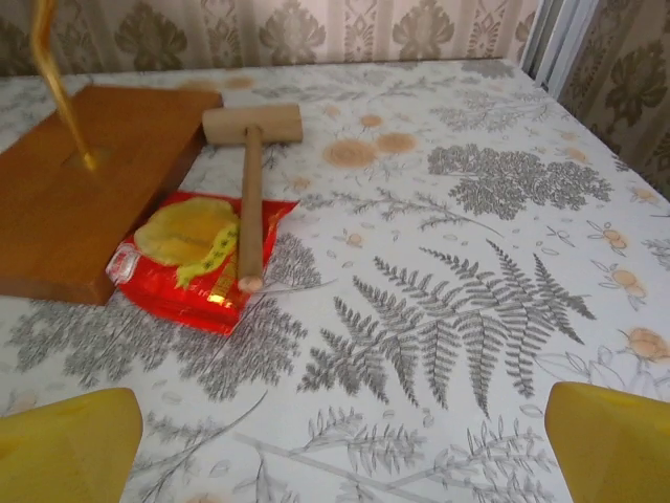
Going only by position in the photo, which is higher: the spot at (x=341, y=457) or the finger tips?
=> The finger tips.
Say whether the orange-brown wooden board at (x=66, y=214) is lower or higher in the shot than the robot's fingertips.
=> Higher.
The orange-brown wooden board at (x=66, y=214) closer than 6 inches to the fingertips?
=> No.
